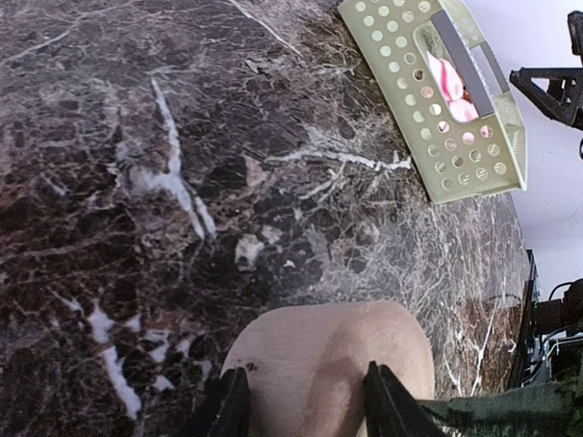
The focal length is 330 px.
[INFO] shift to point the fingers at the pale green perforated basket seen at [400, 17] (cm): right 7.2, then up 13.1
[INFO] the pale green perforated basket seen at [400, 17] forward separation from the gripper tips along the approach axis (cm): 18.9
